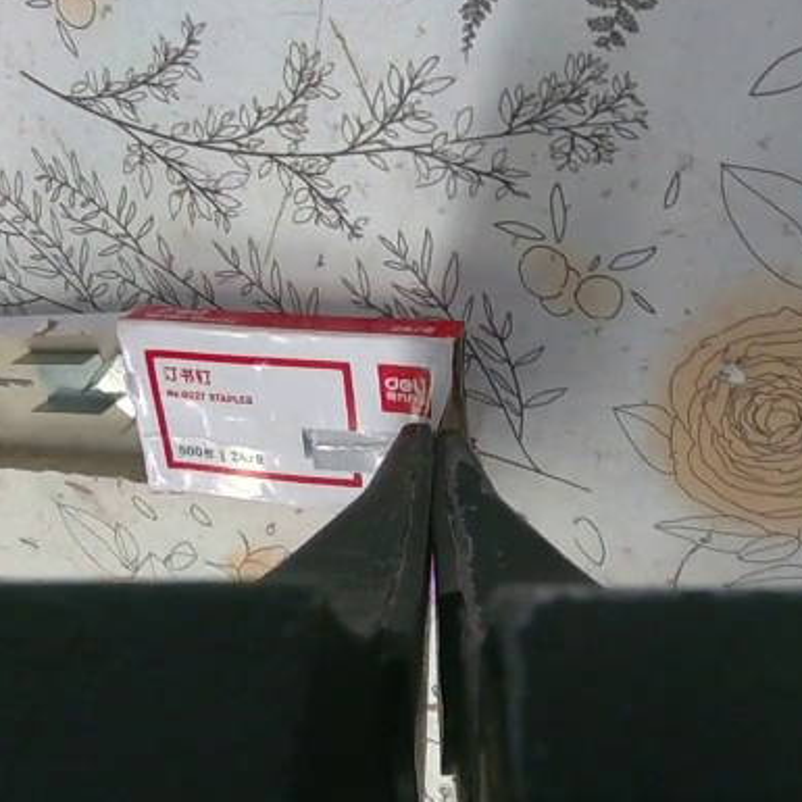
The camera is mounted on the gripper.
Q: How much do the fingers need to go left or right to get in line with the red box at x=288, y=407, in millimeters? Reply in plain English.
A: Something like 28 mm to the left.
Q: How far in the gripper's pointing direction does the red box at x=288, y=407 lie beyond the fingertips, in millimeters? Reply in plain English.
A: Close to 8 mm.
